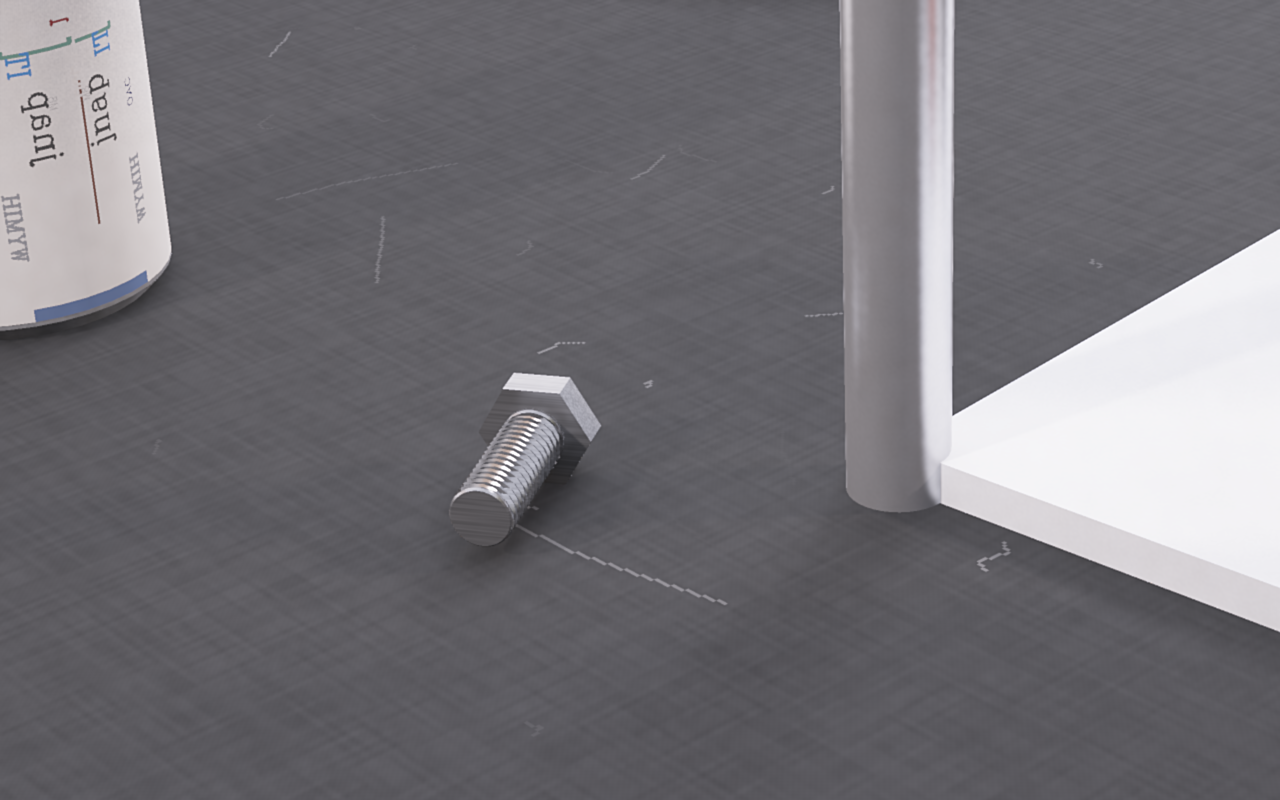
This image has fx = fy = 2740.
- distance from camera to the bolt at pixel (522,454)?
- 48.5 centimetres
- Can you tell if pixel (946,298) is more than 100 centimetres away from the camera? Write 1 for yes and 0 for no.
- 0
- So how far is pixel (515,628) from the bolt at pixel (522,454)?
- 3.9 centimetres
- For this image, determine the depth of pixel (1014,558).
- 47.3 centimetres
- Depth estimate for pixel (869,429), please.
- 48.4 centimetres
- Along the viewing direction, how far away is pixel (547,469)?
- 49.3 centimetres
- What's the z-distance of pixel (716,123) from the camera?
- 66.9 centimetres
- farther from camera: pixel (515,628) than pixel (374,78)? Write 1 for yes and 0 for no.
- 0
